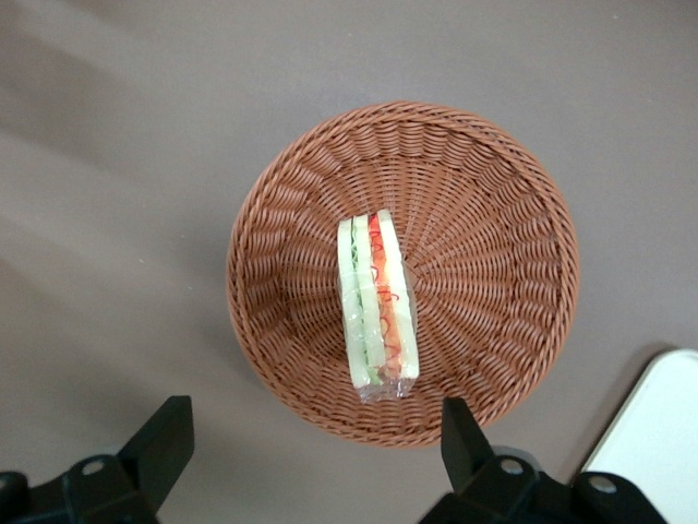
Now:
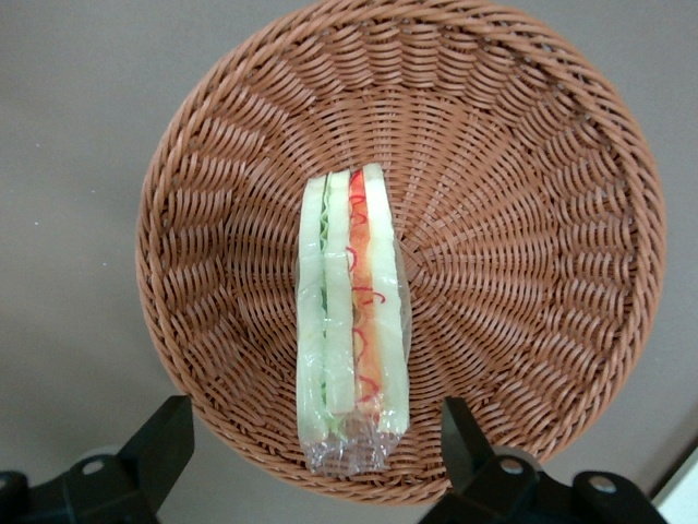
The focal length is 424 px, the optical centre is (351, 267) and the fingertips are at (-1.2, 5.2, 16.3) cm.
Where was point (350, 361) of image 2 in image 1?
[380, 335]
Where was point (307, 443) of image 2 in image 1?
[357, 387]
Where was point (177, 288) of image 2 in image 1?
[252, 300]
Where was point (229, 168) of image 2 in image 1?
[284, 216]
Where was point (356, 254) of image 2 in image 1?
[378, 270]
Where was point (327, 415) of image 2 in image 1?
[369, 368]
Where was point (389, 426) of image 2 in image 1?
[408, 373]
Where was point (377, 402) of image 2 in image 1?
[399, 359]
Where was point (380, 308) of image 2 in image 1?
[396, 303]
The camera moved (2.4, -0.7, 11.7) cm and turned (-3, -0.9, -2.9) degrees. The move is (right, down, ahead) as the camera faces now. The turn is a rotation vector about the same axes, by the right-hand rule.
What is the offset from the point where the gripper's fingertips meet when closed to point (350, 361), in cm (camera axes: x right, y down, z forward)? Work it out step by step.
Match in image 1: (380, 335)
Lens distortion: small
Corrected for the turn = (380, 335) rotated by (3, 0.9, 2.9) degrees = (384, 314)
Disparity in y = 314 - 361 = -47 px
Pixels from centre = 314 - 267 = 47 px
Depth = (focal length * move down - pixels from centre * move ahead) / disparity = (424 * (-0.7) - 47 * 11.7) / (-47) = (-296.8 - 549.9) / (-47) = -846.7 / (-47) = 18.0 cm
Right of the camera = (x - centre x) * depth / focal length = (350 - 351) * 18.0 / 424 = 0.0 cm
Down from the camera = (y - centre y) * depth / focal length = (361 - 267) * 18.0 / 424 = 4.0 cm
Offset = (right, down, depth) - fingertips = (0.0, 4.0, 18.0) - (-1.2, 5.2, 16.3) = (1.2, -1.2, 1.7) cm
Between the fingers? no
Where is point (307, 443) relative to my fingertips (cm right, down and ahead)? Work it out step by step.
Match in image 1: (357, 387)
Lens distortion: small
Corrected for the turn = (357, 387) rotated by (3, 0.9, 2.9) degrees = (358, 364)
Disparity in y = 364 - 443 = -79 px
Pixels from centre = 364 - 267 = 97 px
Depth = (focal length * move down - pixels from centre * move ahead) / disparity = (424 * (-0.7) - 97 * 11.7) / (-79) = (-296.8 - 1134.9) / (-79) = -1431.7 / (-79) = 18.1 cm
Right of the camera = (x - centre x) * depth / focal length = (307 - 351) * 18.1 / 424 = -1.9 cm
Down from the camera = (y - centre y) * depth / focal length = (443 - 267) * 18.1 / 424 = 7.5 cm
Offset = (right, down, depth) - fingertips = (-1.9, 7.5, 18.1) - (-1.2, 5.2, 16.3) = (-0.7, 2.3, 1.8) cm
Between the fingers? no
